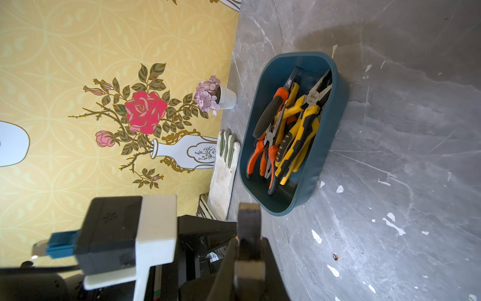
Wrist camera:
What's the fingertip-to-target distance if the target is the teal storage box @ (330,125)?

Something like 0.209 m.

